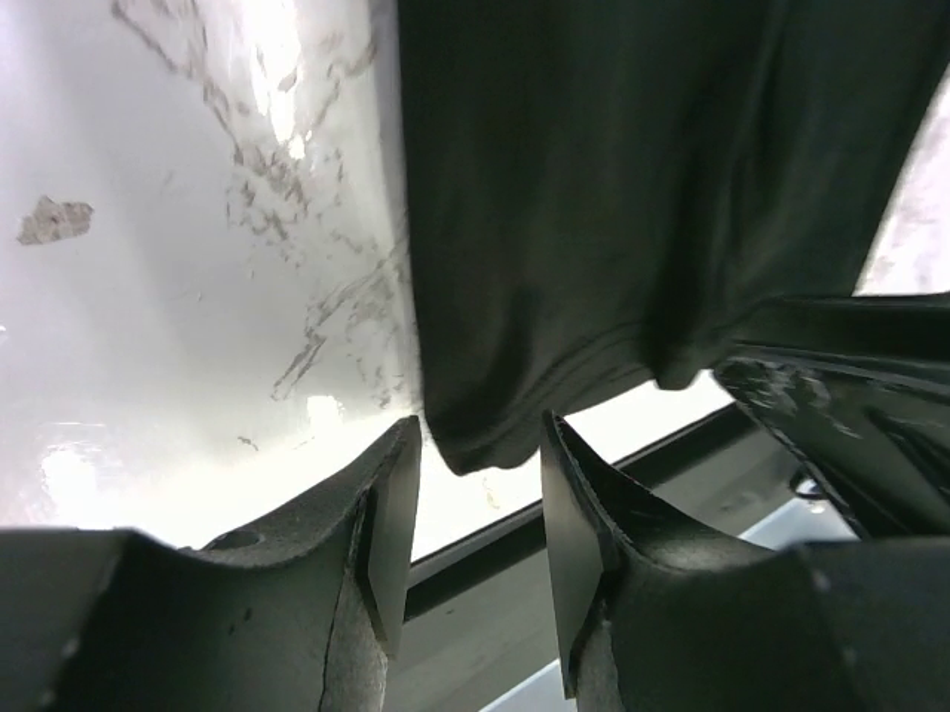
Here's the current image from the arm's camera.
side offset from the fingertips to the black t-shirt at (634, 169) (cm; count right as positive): +4
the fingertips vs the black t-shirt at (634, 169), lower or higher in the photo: lower
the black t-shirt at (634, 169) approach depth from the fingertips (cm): 6
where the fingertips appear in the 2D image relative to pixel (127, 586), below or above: above
